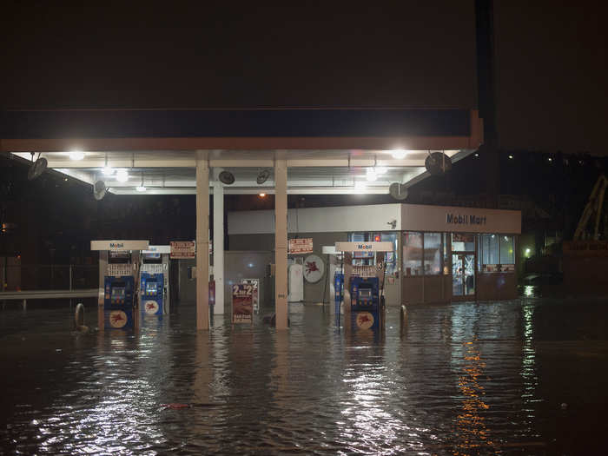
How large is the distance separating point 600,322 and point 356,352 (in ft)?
35.4

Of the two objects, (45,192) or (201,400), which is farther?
(45,192)

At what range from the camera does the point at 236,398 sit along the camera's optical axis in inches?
393

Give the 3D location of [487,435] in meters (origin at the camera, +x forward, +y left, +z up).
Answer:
(7.89, -2.04, -2.30)

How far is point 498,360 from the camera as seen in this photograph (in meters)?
13.7

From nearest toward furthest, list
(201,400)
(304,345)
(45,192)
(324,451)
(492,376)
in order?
(324,451)
(201,400)
(492,376)
(304,345)
(45,192)

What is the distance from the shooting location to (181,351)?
15.1m

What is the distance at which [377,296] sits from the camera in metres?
19.1

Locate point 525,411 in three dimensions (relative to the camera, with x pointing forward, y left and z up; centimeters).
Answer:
(907, -282, -234)

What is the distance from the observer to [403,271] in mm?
29531

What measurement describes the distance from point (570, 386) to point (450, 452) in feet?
14.4

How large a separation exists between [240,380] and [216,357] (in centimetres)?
276

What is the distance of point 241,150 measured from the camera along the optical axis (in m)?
18.5

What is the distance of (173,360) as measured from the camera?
13688 millimetres

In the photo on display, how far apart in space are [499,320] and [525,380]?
1150cm

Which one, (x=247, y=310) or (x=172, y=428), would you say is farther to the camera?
(x=247, y=310)

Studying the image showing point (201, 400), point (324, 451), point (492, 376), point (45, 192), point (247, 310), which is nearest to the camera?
point (324, 451)

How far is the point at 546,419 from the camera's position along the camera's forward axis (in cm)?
860

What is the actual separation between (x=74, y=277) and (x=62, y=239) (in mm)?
14918

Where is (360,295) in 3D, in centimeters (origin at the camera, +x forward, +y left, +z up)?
(1908, -153, -182)

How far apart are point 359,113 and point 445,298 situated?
51.2 ft

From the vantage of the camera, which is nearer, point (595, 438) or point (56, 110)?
point (595, 438)

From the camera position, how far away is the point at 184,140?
18031mm
